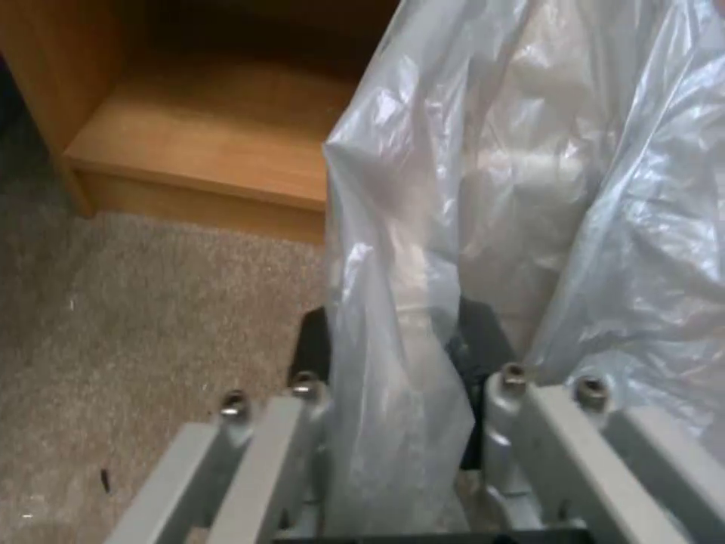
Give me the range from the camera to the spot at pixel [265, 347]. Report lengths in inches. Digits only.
14.7
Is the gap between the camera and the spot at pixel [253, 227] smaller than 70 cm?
Yes.
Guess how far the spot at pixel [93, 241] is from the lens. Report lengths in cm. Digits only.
40.1
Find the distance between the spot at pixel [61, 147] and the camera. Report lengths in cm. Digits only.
37.3
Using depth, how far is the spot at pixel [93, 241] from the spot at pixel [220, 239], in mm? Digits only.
134
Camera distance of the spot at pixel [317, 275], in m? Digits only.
0.421
